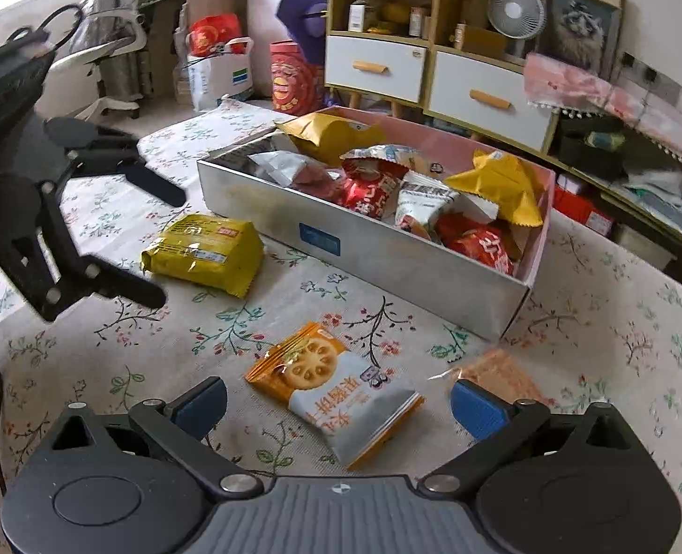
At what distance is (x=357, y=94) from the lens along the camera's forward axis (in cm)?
110.1

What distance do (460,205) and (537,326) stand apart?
0.304 ft

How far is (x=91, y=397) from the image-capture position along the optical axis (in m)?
0.147

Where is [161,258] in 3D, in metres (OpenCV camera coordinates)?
(-0.119, -0.013, 0.208)

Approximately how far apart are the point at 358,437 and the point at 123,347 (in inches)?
5.68

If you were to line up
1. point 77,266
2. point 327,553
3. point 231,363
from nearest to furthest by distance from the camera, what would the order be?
point 327,553, point 77,266, point 231,363

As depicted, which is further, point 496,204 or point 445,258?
point 496,204

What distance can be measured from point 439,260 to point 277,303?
0.310 ft

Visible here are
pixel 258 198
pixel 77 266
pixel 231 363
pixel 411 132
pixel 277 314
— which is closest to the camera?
pixel 77 266

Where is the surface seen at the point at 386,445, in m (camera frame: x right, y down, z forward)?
(0.021, 0.075, 0.141)

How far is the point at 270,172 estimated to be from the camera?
0.221 metres

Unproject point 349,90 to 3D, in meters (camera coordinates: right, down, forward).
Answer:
(0.028, -0.639, 1.071)

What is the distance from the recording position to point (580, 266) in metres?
0.249

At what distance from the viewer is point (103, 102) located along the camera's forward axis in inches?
58.66

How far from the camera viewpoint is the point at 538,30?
0.680m

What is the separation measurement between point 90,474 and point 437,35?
1.113m

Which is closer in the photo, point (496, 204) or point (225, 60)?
point (496, 204)

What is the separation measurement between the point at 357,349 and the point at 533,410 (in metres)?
0.109

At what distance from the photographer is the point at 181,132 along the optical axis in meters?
0.434

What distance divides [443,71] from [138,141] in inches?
35.97

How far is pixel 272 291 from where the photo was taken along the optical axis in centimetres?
20.8

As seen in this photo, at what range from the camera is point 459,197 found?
20.5 centimetres

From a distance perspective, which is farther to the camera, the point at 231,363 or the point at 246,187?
the point at 246,187
